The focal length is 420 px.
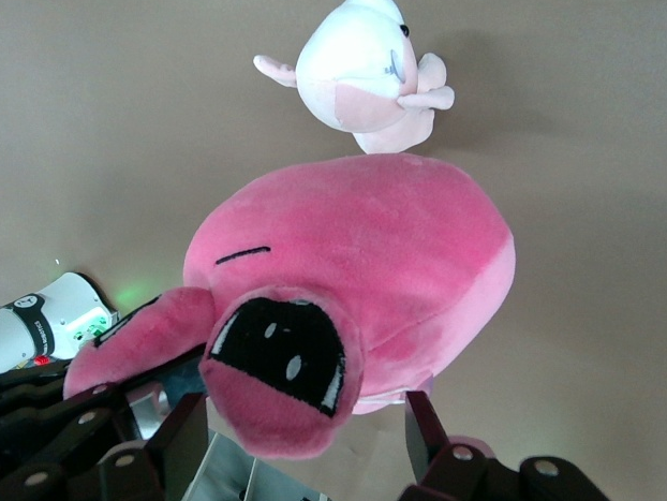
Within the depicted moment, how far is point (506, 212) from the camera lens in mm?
472

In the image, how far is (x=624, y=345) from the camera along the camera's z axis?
1.532 ft

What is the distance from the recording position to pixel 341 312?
14.1 centimetres

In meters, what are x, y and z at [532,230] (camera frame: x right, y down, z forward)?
(0.224, -0.023, 0.466)

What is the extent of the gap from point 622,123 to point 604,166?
0.138 feet

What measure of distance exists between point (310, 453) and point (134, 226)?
74.2cm

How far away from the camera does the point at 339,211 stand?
17.4cm

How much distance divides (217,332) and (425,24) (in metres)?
0.419

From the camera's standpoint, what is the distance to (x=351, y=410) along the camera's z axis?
13.2 centimetres

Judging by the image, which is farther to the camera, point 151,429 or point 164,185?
point 164,185

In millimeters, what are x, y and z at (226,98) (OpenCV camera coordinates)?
(-149, -212, 577)

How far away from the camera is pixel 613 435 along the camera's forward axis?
20.08 inches

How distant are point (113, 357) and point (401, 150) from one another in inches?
15.33

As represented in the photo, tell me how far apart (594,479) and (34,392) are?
654 mm

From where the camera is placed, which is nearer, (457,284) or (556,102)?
(457,284)

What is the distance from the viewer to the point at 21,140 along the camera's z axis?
82.4 centimetres

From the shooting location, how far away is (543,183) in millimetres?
444

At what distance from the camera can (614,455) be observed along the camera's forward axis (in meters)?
0.519

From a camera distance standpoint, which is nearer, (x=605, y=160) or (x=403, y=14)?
(x=605, y=160)

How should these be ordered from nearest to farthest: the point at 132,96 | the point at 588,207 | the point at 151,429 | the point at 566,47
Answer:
the point at 151,429 → the point at 566,47 → the point at 588,207 → the point at 132,96

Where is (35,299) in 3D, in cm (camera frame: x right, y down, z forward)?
(-59.7, 9.9, 82.3)

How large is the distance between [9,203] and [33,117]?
10.68 inches

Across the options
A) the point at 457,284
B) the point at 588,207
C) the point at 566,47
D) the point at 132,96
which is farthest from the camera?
the point at 132,96
